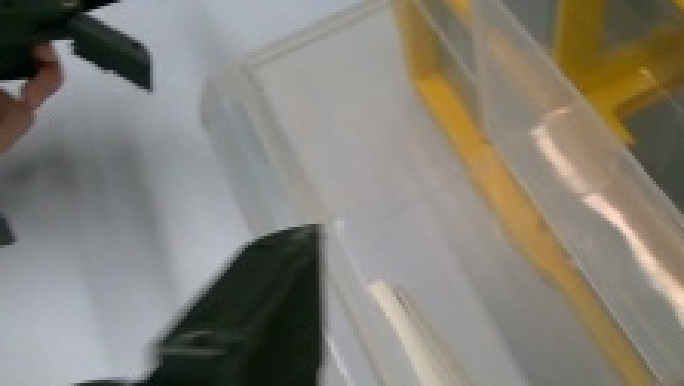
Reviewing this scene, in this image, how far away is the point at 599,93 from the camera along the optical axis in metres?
0.239

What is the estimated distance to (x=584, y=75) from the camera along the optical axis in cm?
23.2

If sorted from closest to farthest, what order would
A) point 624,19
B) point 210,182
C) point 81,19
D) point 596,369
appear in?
point 624,19, point 596,369, point 81,19, point 210,182

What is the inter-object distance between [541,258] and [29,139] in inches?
12.87

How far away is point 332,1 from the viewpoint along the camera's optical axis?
1.567 feet

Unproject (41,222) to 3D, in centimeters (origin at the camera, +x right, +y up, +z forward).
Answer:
(-17.0, -1.7, 41.9)

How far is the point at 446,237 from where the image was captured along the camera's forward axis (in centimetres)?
35.8

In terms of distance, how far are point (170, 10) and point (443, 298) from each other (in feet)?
0.978

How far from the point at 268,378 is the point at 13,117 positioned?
0.350 meters

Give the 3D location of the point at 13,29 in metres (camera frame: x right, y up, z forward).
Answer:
(-0.143, 0.073, 0.329)

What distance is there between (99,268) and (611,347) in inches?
10.90

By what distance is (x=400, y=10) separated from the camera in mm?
182

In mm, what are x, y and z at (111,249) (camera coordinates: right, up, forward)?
(-126, -32, 399)

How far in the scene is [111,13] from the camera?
511mm

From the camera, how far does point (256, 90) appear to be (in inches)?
6.79

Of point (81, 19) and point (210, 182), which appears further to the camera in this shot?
point (210, 182)

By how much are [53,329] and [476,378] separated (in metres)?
0.224

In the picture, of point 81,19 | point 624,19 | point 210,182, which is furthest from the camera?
point 210,182

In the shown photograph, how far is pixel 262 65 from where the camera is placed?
173mm

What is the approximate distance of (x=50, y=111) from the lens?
46.7 cm

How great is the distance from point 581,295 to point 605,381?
0.138 ft

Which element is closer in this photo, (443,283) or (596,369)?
(596,369)

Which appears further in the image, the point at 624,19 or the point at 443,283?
the point at 443,283
